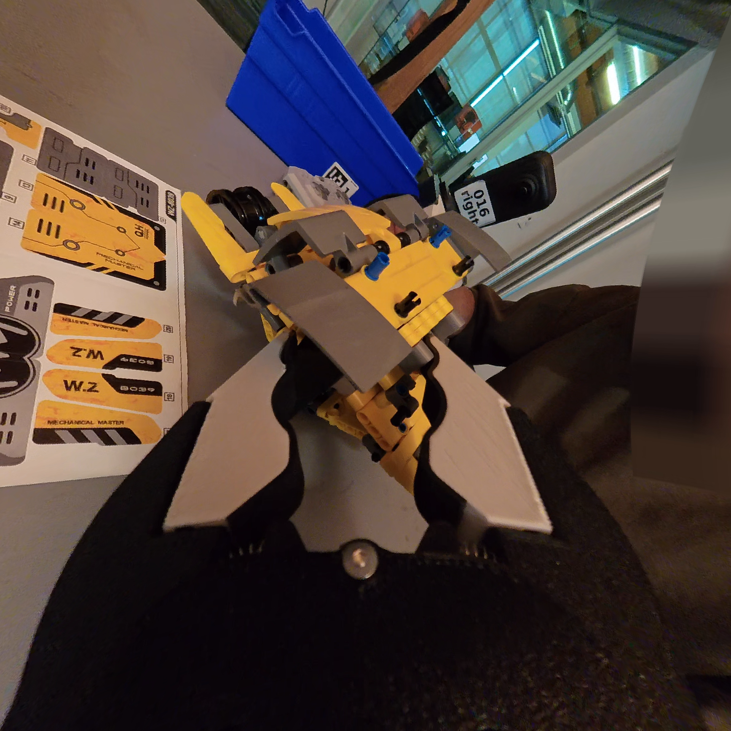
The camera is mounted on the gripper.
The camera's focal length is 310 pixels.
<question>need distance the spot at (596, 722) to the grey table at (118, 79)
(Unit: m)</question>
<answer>0.37</answer>
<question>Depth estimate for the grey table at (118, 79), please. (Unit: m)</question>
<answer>0.22</answer>
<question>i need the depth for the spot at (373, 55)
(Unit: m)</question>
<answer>3.97</answer>
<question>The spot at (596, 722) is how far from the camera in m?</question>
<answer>0.04</answer>
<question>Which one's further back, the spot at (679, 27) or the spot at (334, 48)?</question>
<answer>spot at (679, 27)</answer>
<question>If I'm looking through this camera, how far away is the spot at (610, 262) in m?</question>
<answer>2.58</answer>
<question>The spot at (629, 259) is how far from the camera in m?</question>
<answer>2.50</answer>
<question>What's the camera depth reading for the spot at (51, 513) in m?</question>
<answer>0.10</answer>
